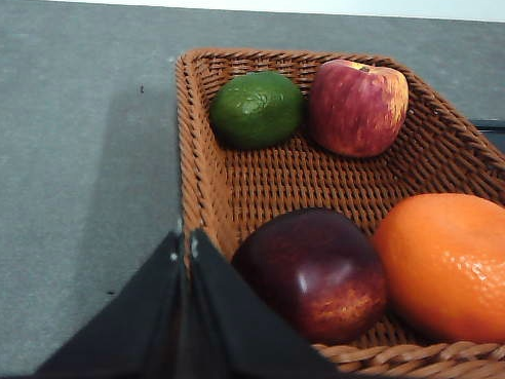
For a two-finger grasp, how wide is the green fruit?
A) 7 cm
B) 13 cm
A
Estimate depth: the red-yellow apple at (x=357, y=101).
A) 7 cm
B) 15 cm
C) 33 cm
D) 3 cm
C
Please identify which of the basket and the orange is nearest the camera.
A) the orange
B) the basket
A
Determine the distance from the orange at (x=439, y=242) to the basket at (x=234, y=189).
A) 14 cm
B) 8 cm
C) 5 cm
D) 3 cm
A
